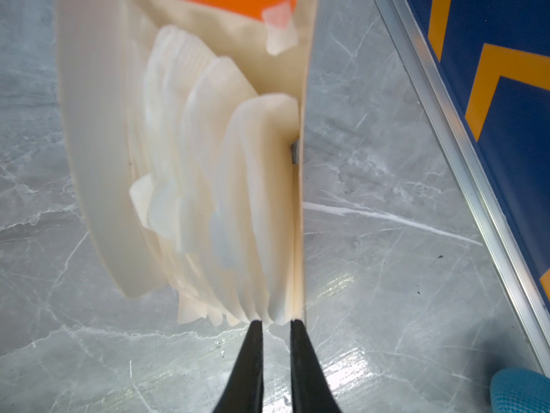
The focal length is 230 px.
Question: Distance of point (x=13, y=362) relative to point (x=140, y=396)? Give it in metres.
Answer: 0.093

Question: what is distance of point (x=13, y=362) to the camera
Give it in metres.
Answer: 0.174

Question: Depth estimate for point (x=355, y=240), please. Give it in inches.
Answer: 6.9

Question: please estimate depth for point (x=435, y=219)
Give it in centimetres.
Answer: 17.7

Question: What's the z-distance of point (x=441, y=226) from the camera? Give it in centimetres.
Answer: 17.7

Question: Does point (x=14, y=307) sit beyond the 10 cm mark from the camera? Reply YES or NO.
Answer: YES

